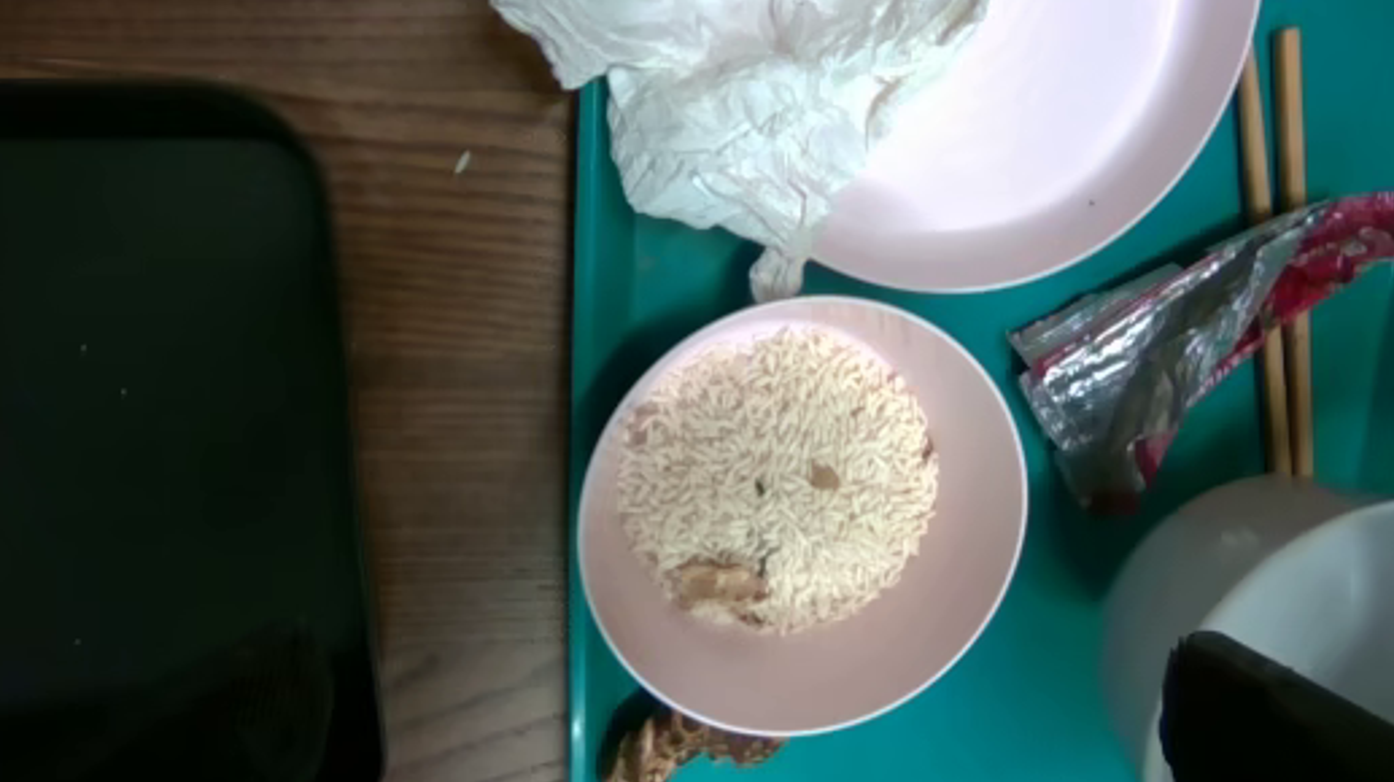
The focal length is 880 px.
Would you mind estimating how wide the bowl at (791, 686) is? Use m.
0.120m
